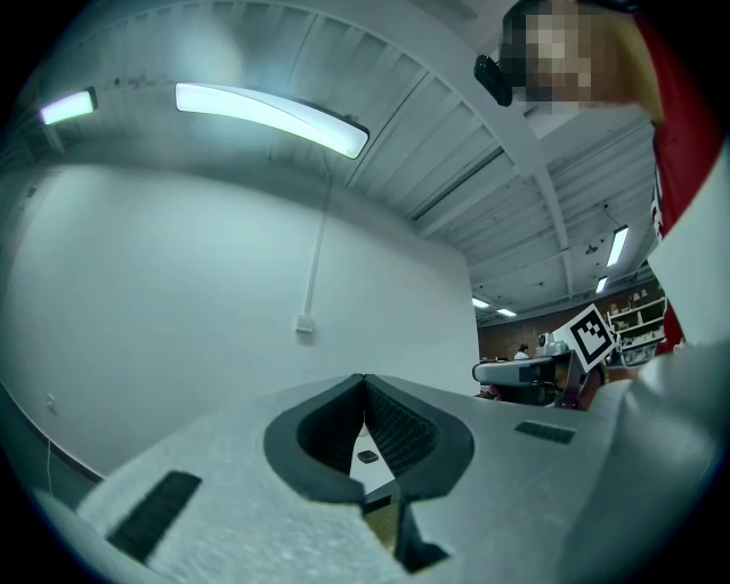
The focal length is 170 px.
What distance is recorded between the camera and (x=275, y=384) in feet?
2.536

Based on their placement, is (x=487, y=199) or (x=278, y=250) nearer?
(x=278, y=250)

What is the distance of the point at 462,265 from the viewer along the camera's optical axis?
2.127 metres

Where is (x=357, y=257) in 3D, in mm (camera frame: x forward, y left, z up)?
(1279, 46, 242)

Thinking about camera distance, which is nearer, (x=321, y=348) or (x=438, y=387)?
(x=321, y=348)

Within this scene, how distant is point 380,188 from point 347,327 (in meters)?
1.299

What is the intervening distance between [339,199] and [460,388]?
6.901 feet

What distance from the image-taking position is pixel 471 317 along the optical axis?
1847mm

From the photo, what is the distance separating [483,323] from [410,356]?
17.215ft

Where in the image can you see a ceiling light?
[275, 115]

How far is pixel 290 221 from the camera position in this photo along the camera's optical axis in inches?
43.09

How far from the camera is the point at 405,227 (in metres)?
1.712

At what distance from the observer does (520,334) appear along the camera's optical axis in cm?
407.8

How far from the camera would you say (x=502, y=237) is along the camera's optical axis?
74.88 inches

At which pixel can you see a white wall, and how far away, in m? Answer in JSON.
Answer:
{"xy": [229, 298], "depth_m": 0.788}

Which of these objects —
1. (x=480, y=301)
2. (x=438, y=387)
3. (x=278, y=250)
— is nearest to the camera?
(x=278, y=250)

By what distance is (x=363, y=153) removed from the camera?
115.7 cm

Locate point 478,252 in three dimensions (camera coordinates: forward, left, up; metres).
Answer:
(2.295, -1.745, 0.556)

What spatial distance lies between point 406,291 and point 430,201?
3.181ft
